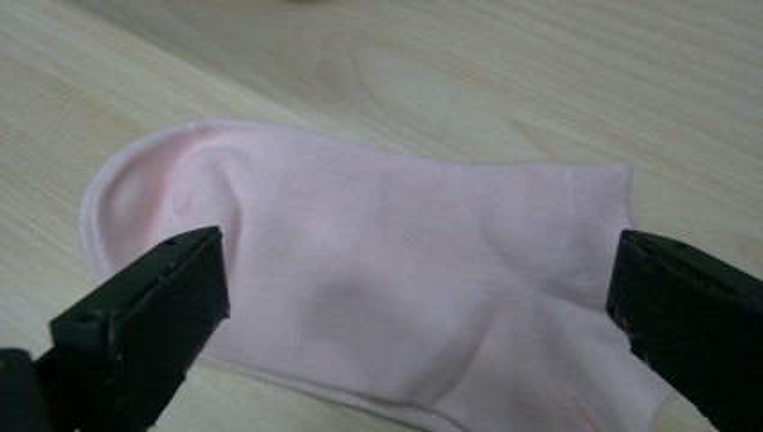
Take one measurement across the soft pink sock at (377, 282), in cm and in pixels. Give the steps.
Physical size ≈ 8.7 cm
Edges: (363, 407), (393, 153)
Apparent size = sqrt((393 - 363)^2 + (407 - 153)^2) = 256 px
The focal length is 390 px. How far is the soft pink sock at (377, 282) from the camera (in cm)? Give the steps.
Distance = focal length * physical size / apparent size = 390 * 8.7 / 256 = 13.3 cm
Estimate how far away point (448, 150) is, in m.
0.15
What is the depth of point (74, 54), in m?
0.16
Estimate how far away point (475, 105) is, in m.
0.15
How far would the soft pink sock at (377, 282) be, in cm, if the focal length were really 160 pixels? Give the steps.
Distance = focal length * physical size / apparent size = 160 * 8.7 / 256 = 5.4 cm
